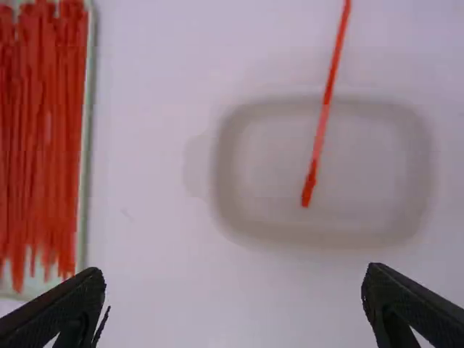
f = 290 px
- TCP to the flat tray at column 43, row 130 along tool axis: 26 cm
- the red strip at column 322, row 115 gripper-relative location: right by 8 cm, then up by 1 cm, then forward by 20 cm
- gap fingertips the dish at column 232, row 217: 18 cm
- the flat tray at column 43, row 130 lateral position vs fingertips: left by 23 cm
